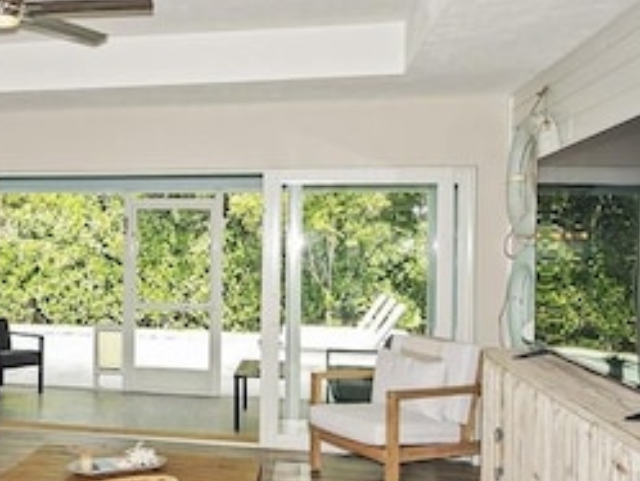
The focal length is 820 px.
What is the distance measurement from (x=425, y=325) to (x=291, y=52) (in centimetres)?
220

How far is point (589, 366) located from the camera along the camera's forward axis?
3.70 meters

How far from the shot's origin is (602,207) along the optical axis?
143 inches

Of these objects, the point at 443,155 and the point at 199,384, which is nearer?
the point at 443,155

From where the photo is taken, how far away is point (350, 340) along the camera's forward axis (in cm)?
611

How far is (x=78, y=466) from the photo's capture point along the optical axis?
3.31 metres

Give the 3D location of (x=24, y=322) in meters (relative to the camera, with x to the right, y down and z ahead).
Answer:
(-3.57, 1.01, 9.47)

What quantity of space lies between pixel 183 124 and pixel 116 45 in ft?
3.19

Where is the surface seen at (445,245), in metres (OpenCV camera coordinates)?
(0.83, 0.04, 6.12)

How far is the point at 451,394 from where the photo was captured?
16.1ft

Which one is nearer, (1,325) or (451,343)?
(451,343)

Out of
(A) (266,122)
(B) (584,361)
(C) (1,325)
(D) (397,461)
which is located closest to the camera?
(B) (584,361)

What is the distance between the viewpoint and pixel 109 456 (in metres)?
3.52

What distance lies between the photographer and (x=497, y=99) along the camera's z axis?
602 cm

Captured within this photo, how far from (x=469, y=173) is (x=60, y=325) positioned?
17.8 ft

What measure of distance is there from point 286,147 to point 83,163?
1.50 metres

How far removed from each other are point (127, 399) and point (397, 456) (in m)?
3.97

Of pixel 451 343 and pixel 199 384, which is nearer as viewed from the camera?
pixel 451 343

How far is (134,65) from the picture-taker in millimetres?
5131

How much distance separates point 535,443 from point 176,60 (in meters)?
3.07

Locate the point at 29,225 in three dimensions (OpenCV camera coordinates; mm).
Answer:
(-3442, -186, 9314)

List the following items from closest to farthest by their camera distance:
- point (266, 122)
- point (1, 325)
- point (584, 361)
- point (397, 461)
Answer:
point (584, 361) < point (397, 461) < point (266, 122) < point (1, 325)

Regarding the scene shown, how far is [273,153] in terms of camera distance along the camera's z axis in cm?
596
